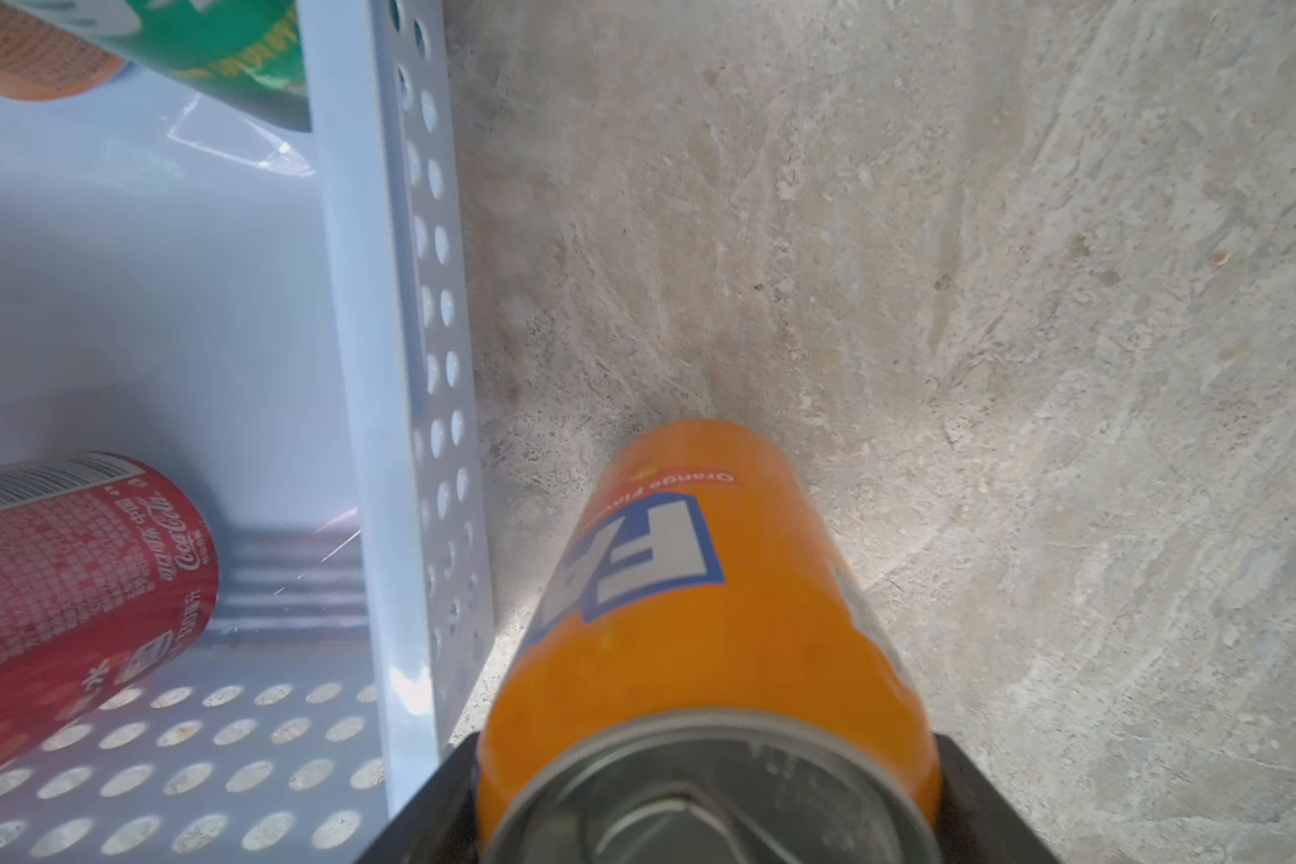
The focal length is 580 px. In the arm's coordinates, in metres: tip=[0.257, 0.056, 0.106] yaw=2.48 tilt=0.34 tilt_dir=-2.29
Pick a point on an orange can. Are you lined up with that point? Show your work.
Orange can: pixel (706, 596)
Going straight down, the gripper lands at: (699, 553)
Offset right in the picture ~ -0.001 m
Offset up in the picture ~ 0.029 m, ignoring height (the point only appears below the landing spot because of the viewpoint)
Picture right, in the arm's axes = (cos(yaw), sin(yaw)) = (cos(2.48), sin(2.48)) = (-0.789, 0.614)
Picture up, in the arm's axes = (-sin(yaw), cos(yaw)) = (-0.614, -0.789)
Move = offset right * picture right + offset up * picture up = -0.001 * (-0.789, 0.614) + 0.029 * (-0.614, -0.789) = (-0.017, -0.023) m
Target = tip + move = (0.257, 0.056) + (-0.017, -0.023) = (0.240, 0.033) m
Distance to move = sqrt((-0.017)**2 + (-0.023)**2) = 0.029 m
Lined up (within 0.02 m)? 0.029 >= 0.02, so no
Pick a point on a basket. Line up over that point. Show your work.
Basket: pixel (381, 324)
Going straight down, the gripper lands at: (699, 553)
Offset right in the picture ~ -0.054 m
Offset up in the picture ~ 0.064 m
Picture right, in the arm's axes = (cos(yaw), sin(yaw)) = (cos(2.48), sin(2.48)) = (-0.789, 0.614)
Picture up, in the arm's axes = (-sin(yaw), cos(yaw)) = (-0.614, -0.789)
Move = offset right * picture right + offset up * picture up = -0.054 * (-0.789, 0.614) + 0.064 * (-0.614, -0.789) = (0.003, -0.084) m
Target = tip + move = (0.257, 0.056) + (0.003, -0.084) = (0.260, -0.028) m
Distance to move = sqrt(0.003**2 + (-0.084)**2) = 0.084 m
Lined up to begin with (within 0.02 m)? 0.084 >= 0.02, so no
